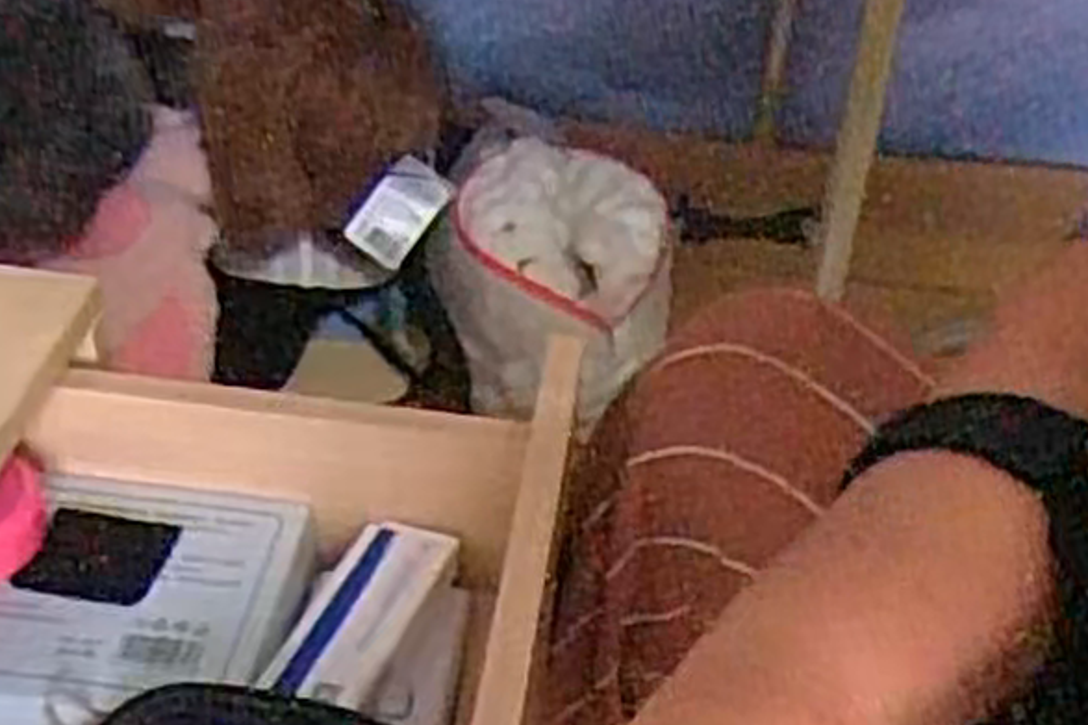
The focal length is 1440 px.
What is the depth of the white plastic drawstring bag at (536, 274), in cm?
104.6
